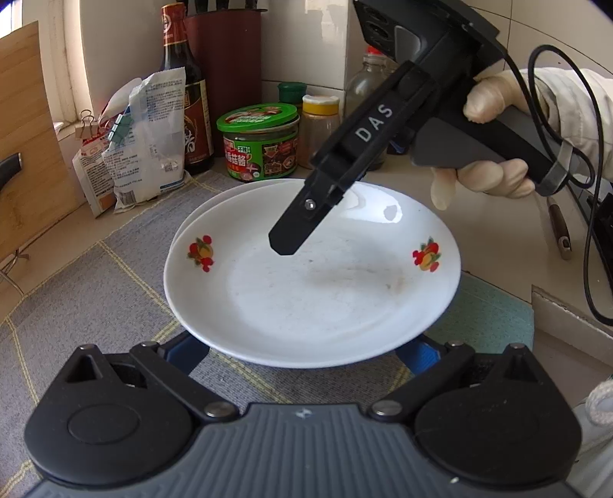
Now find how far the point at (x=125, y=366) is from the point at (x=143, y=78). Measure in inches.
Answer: Around 16.4 inches.
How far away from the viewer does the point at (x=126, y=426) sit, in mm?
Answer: 46 millimeters or so.
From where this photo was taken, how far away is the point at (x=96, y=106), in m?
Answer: Around 0.274 meters.
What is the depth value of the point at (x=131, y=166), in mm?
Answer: It's about 275 millimeters away.
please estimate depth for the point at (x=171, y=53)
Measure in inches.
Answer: The camera is 9.9 inches from the point at (x=171, y=53).
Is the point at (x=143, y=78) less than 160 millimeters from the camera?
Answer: no
